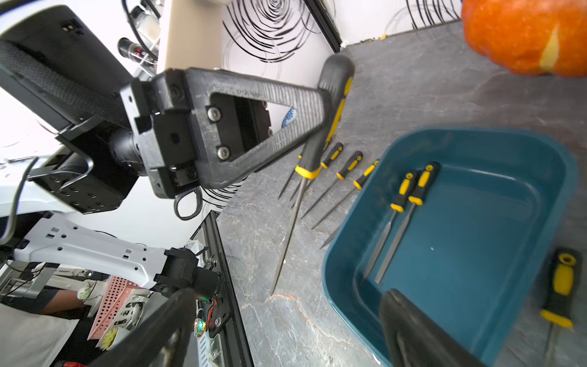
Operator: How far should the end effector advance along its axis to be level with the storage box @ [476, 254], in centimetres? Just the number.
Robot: 10.5
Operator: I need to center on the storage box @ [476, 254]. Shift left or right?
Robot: right
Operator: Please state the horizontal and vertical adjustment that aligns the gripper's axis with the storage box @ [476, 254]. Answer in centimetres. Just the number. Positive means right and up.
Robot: (20.3, -7.7)
